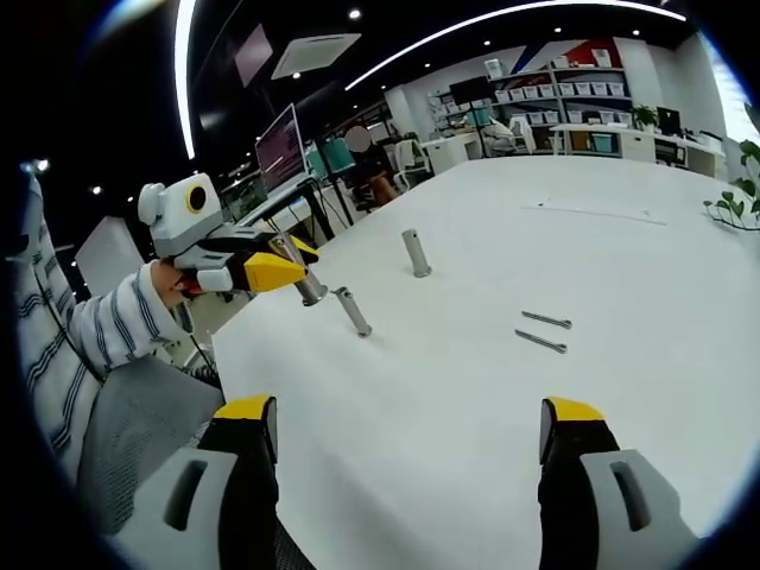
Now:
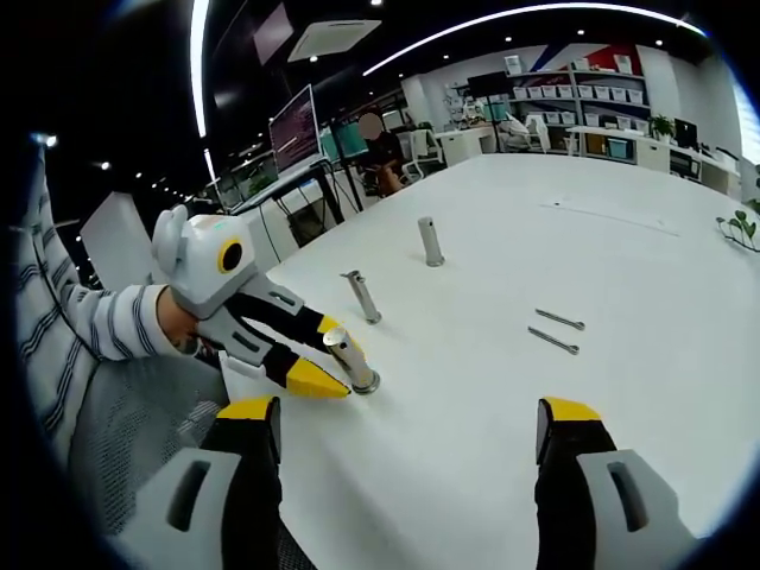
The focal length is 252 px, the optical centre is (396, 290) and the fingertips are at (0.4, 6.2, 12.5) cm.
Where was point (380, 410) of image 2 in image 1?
[378, 418]
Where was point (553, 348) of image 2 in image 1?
[540, 348]
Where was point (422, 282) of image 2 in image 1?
[410, 292]
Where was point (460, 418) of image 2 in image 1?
[454, 423]
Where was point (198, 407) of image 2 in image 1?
[202, 428]
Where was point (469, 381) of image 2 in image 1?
[460, 387]
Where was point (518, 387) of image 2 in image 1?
[508, 390]
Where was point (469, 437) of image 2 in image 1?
[464, 441]
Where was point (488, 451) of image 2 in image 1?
[483, 455]
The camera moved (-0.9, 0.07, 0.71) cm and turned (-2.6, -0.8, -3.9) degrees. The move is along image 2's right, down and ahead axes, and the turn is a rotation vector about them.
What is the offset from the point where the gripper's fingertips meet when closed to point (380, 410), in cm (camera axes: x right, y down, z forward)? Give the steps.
Match in image 1: (378, 418)
Lens distortion: small
Corrected for the turn = (378, 418) rotated by (2.6, 0.8, 3.9) degrees = (374, 402)
Shift in y = 402 - 410 = -8 px, too small to triangulate
Estimated depth: about 18.8 cm
Right of the camera: about -1.3 cm
Down from the camera: about 9.8 cm
Offset = (right, down, depth) - fingertips = (-1.3, 9.8, 18.8) - (0.4, 6.2, 12.5) = (-1.7, 3.6, 6.3) cm
Is that point where the fingertips would close? no
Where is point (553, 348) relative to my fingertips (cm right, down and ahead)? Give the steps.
Match in image 1: (540, 348)
Lens distortion: too large to triangulate
Estimated depth: about 18.0 cm
Right of the camera: about 13.2 cm
Down from the camera: about 4.9 cm
Offset = (right, down, depth) - fingertips = (13.2, 4.9, 18.0) - (0.4, 6.2, 12.5) = (12.8, -1.3, 5.5) cm
Is that point where the fingertips would close? no
